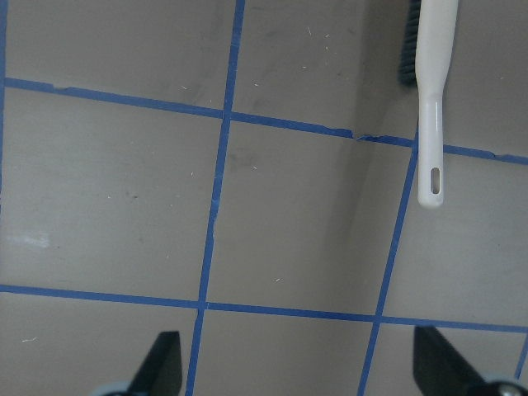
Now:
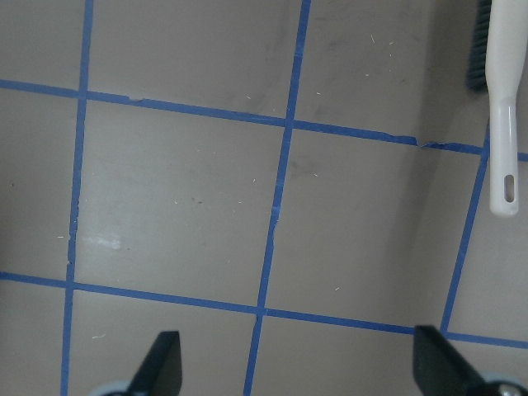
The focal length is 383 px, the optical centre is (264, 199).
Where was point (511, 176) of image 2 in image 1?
[437, 169]
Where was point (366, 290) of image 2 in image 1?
[306, 280]
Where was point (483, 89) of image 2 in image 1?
[413, 84]
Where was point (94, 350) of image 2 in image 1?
[25, 354]
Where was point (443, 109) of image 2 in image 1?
[377, 102]
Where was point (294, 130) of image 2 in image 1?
[232, 122]
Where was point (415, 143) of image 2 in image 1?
[351, 135]
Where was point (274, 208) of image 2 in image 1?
[213, 201]
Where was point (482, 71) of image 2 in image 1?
[412, 66]
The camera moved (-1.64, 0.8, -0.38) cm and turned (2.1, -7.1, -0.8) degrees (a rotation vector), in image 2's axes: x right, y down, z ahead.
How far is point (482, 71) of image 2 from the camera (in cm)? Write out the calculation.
In image 1: (412, 66)
Lens distortion: small
With the camera's turn undone = (412, 66) rotated by (-2.1, 7.1, 0.8) degrees = (469, 77)
Parallax in x = 469 - 482 = -13 px
Pixels from centre = 469 - 264 = 205 px
Depth = (focal length × move right - pixels from centre × move ahead) / parallax = (383 × (-1.64) - 205 × (-0.38)) / (-13) = (-628.12 - (-77.9)) / (-13) = -550.22 / (-13) = 42.3 cm
